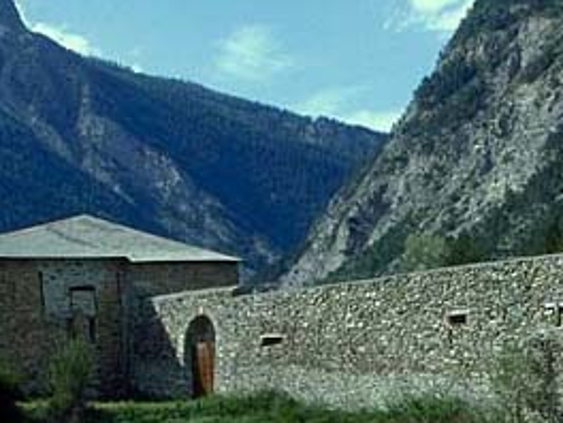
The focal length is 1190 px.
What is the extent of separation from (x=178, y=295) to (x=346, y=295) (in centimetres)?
883

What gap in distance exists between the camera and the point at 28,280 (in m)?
34.4

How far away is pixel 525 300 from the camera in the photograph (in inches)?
847

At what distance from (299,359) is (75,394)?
5.55 meters

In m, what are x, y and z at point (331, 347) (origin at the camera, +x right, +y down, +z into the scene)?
(1.16, 3.08, 27.18)

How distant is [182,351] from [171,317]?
3.73 ft

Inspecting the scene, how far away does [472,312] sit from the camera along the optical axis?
896 inches

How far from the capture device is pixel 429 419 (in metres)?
23.4

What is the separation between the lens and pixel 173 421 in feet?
93.6

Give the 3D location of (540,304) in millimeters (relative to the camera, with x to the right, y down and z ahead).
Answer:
(4678, 1673, 21181)

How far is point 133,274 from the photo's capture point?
36602 millimetres

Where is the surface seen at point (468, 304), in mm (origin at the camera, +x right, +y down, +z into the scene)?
(3628, 1797, 22884)

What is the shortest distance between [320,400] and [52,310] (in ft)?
34.0

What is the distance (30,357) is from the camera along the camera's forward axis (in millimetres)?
34099

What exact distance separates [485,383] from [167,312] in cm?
1427

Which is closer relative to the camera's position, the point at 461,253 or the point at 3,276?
the point at 3,276

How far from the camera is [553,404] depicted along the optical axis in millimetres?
20945

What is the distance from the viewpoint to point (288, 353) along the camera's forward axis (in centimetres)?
2893

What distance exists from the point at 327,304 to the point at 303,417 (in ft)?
8.51
